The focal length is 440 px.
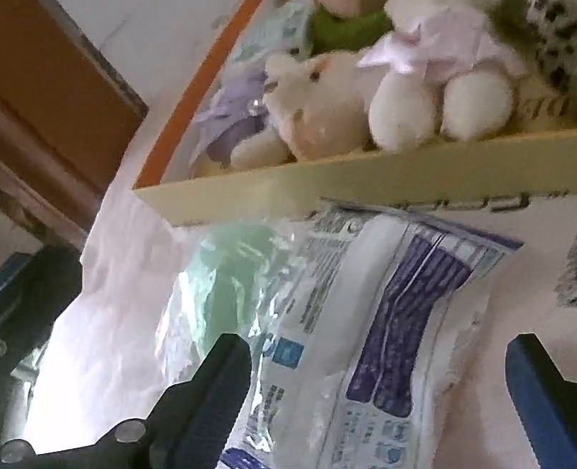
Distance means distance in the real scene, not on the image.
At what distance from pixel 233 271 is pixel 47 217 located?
319mm

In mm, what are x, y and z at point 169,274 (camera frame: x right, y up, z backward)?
(-62, -21, -224)

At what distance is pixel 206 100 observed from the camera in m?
0.269

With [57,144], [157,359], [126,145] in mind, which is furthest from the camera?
[126,145]

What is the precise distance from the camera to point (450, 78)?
13.2 cm

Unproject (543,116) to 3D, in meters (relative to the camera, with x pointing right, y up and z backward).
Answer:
(0.102, 0.048, -0.154)

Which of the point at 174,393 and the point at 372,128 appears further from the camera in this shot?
the point at 372,128

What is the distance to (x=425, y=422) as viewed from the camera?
0.114m

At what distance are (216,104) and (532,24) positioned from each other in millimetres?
162

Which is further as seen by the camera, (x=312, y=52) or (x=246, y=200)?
(x=312, y=52)

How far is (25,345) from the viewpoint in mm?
112

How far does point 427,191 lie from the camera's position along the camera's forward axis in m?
0.157

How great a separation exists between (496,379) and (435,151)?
2.95 inches

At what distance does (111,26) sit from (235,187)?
0.254m

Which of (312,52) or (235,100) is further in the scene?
(312,52)

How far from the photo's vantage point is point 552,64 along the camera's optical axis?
0.135 m

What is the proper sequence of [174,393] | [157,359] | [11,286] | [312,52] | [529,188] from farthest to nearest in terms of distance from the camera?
[312,52] → [157,359] → [529,188] → [11,286] → [174,393]

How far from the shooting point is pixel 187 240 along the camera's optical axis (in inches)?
9.07

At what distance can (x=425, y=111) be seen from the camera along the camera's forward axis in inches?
5.29

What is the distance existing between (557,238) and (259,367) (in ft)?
0.351

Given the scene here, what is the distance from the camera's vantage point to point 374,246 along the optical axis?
0.129m

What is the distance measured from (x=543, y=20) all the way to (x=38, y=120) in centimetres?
32.0

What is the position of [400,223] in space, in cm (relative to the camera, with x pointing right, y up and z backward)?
(3.4, 0.3, -13.2)
